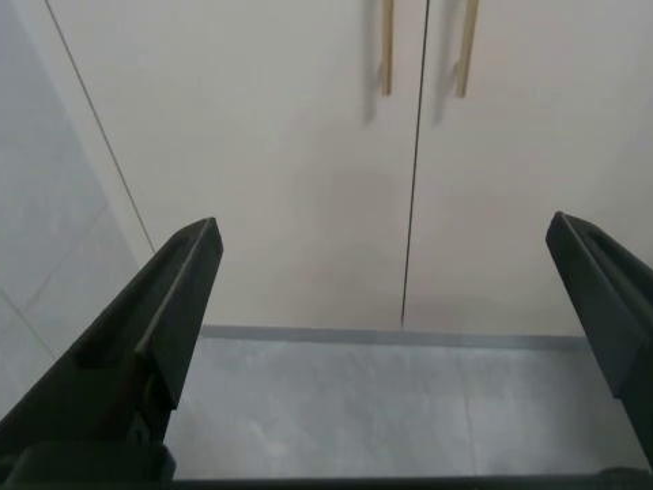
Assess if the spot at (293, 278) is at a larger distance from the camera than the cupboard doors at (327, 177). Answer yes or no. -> yes
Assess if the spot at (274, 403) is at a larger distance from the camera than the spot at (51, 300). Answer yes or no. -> yes
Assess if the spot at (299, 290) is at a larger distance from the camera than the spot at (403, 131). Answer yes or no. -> yes
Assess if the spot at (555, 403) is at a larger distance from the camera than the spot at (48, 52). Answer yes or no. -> yes
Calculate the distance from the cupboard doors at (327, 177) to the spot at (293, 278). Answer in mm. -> 201 millimeters
